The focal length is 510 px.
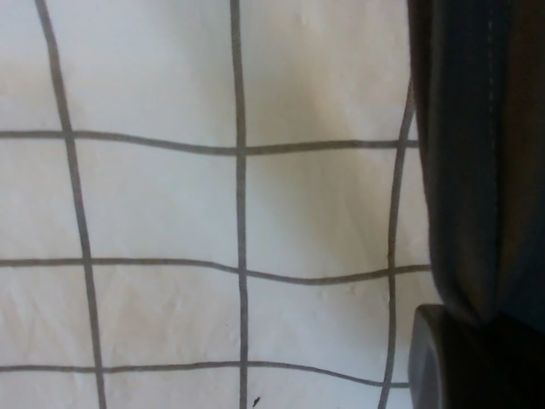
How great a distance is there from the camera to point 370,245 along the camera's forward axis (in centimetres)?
15.9

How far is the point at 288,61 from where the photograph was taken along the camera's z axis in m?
0.136

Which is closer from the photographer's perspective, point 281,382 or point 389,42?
point 389,42

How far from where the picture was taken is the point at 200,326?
0.169 m

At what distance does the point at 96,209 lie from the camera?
15.2 cm

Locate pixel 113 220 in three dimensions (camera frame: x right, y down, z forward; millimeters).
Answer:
(-48, 5, 154)

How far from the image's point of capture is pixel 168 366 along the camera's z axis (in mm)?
175

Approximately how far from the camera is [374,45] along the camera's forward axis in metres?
0.135

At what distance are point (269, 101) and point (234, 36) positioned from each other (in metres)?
0.019

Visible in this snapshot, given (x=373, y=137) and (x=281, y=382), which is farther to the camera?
(x=281, y=382)

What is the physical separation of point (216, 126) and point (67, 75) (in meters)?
0.041

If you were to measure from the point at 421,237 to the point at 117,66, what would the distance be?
0.101 metres

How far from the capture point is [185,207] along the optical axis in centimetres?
15.3

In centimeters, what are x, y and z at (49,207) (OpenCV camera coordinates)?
(-6.6, 0.1, 15.1)

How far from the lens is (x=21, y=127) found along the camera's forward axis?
14.2 centimetres

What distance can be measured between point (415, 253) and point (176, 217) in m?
0.074

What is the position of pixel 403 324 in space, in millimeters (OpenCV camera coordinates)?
(44, 40, 170)

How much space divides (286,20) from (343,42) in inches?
0.62

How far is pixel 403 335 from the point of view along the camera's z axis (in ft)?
0.563

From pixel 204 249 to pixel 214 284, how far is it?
1.3cm

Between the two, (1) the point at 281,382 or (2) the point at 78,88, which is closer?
(2) the point at 78,88
